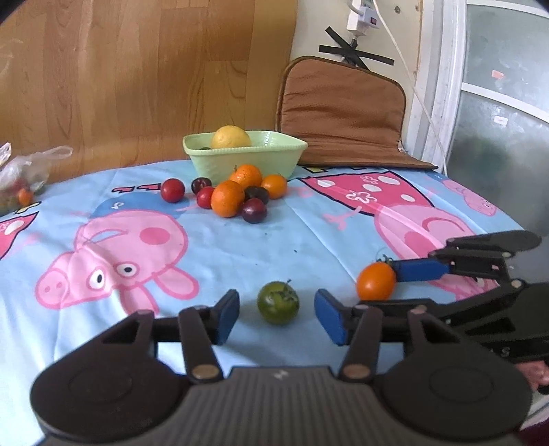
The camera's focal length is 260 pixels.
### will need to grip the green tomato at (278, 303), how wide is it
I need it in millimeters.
26 mm

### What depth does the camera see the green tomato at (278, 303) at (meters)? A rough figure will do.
0.15 m

